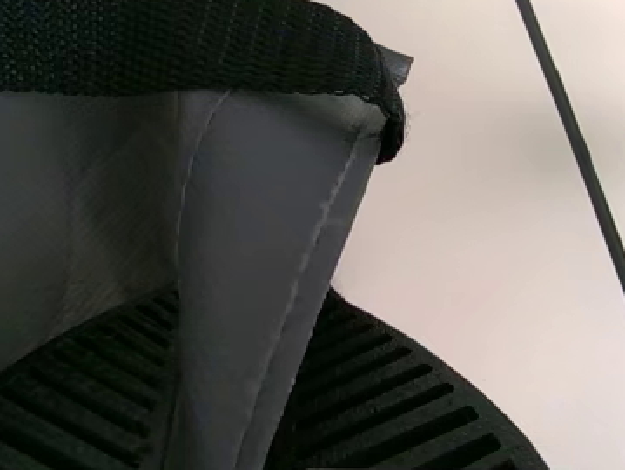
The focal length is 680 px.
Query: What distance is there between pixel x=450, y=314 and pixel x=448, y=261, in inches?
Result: 1.4 in.
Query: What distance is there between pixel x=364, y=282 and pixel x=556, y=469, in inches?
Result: 6.9 in.
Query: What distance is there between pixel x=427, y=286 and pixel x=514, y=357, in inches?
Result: 3.1 in.
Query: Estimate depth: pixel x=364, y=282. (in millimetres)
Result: 403 mm.
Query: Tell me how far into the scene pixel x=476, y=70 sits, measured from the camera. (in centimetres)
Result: 51.0 cm.
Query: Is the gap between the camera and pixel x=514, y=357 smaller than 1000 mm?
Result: Yes.
